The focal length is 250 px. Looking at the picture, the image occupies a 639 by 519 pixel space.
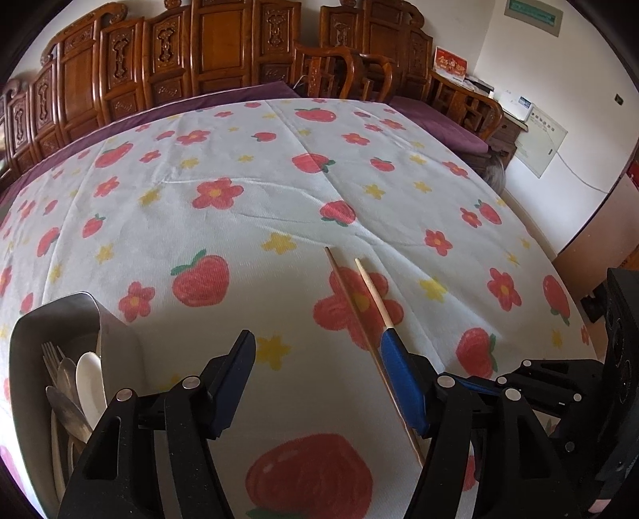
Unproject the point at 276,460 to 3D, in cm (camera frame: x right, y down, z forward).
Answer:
(-2.6, 11.5, 11.6)

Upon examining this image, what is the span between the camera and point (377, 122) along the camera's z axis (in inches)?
16.54

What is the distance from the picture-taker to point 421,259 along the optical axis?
0.22 m

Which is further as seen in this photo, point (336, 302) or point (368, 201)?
point (368, 201)

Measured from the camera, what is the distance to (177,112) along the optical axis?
0.62 metres

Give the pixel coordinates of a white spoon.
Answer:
[90,375]

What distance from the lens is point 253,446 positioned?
11.9 cm

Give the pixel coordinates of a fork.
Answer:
(50,355)

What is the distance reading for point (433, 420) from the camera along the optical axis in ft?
0.20

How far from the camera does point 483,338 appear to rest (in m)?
0.18

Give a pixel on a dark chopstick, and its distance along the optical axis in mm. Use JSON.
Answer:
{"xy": [363, 329], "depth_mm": 174}

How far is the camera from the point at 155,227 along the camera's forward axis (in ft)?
0.66

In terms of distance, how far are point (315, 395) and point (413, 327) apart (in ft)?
0.30

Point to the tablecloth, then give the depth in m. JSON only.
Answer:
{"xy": [240, 192], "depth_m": 0.240}

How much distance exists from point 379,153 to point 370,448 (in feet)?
1.19

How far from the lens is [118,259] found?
17.4 cm

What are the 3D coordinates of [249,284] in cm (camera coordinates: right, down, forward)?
(-5.3, 0.9, 18.2)

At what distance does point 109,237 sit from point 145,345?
136 mm

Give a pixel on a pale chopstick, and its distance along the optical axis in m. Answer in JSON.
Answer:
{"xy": [372, 288], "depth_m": 0.193}

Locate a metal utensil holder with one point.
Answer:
(60,315)

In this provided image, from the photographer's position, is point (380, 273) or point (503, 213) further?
point (503, 213)

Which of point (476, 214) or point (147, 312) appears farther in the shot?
point (476, 214)

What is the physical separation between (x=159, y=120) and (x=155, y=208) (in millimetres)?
316
